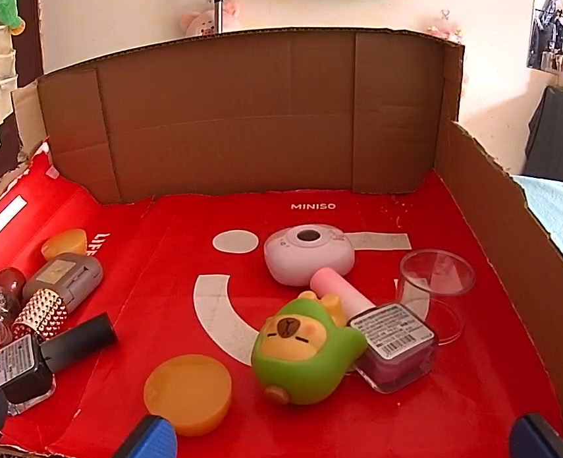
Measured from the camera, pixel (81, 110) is 32.0 cm away.
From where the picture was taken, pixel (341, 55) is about 28.6 cm away.
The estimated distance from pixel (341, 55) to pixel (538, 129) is 136.2 cm.
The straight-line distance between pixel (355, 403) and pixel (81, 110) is 32.3 cm.
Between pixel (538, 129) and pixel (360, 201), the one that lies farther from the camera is pixel (538, 129).
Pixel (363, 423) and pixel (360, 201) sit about 20.7 cm from each other.
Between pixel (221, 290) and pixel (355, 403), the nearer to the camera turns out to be pixel (355, 403).
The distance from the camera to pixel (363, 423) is 14.9 cm.
